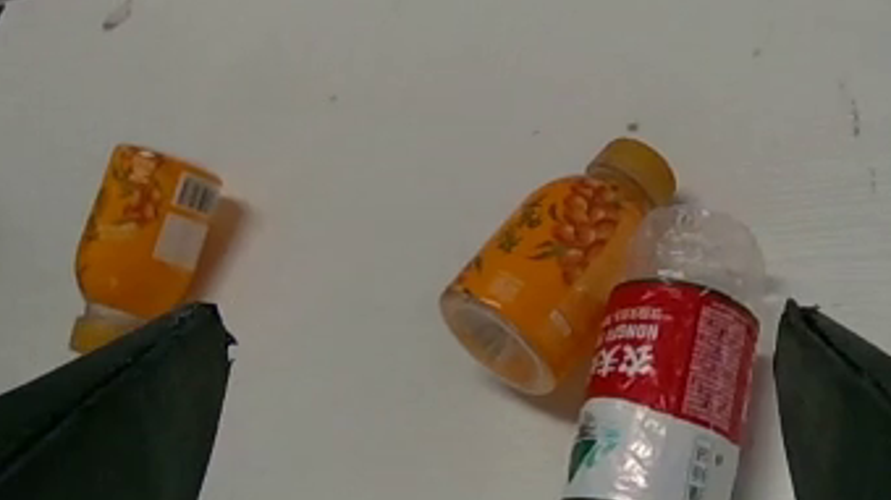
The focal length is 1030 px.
Sharing only one half of the picture, left or right, which half would mostly leave out the cap at (627, 158)?
[1] right
[2] left
[2]
Would the cap at (627, 158) sit on the left once the photo is rotated through 180 degrees?
[1] yes
[2] no
[1]
